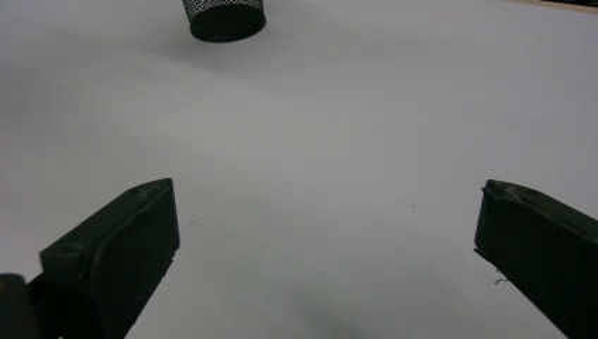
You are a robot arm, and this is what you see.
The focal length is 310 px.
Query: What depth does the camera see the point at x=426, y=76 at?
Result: 9.9 inches
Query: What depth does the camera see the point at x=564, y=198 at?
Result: 6.6 inches
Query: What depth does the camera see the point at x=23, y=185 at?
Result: 7.7 inches
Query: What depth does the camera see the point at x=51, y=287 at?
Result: 2.1 inches
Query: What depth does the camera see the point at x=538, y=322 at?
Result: 5.1 inches
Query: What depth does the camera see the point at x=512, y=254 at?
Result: 2.9 inches
